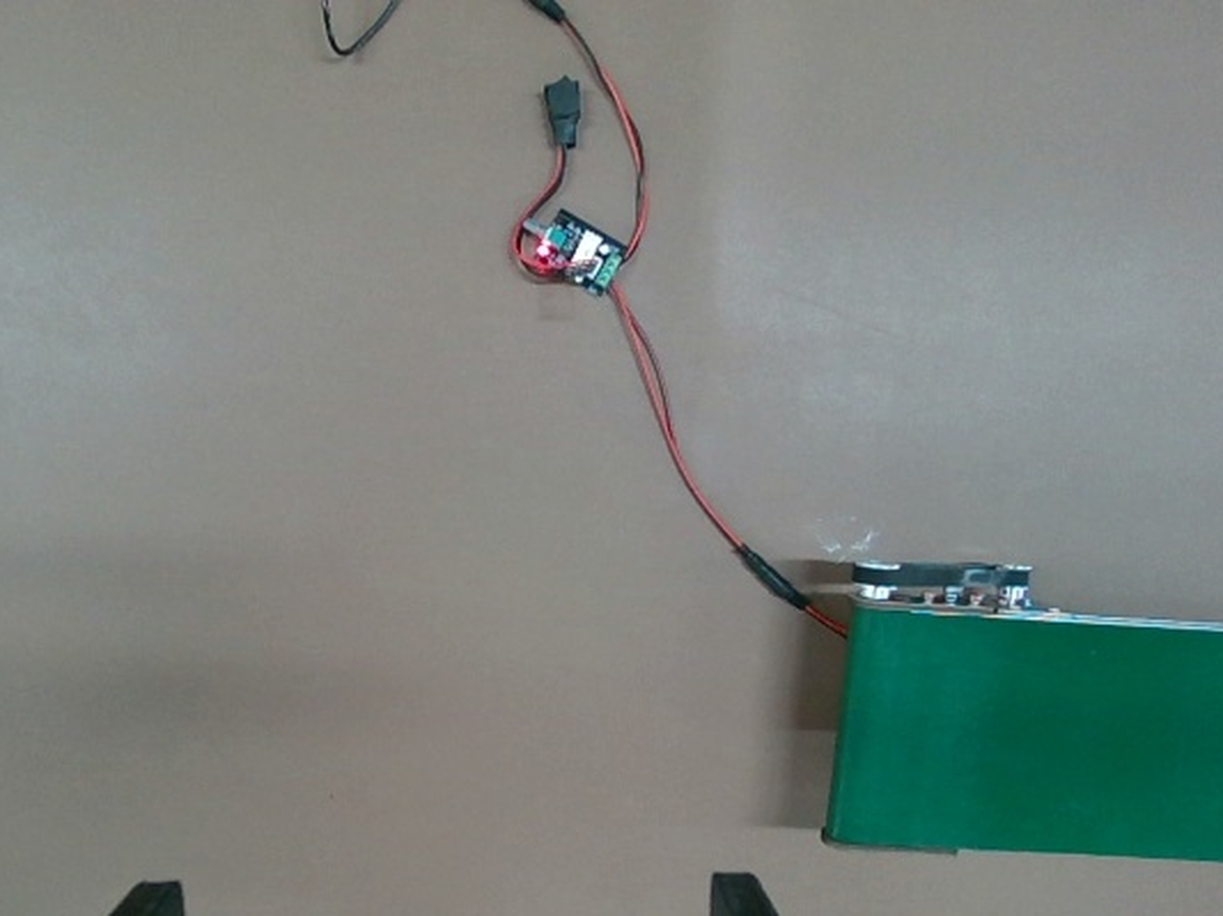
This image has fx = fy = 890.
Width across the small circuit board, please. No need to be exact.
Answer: About 35 millimetres
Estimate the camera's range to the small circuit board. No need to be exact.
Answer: About 550 millimetres
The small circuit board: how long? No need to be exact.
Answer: About 50 millimetres
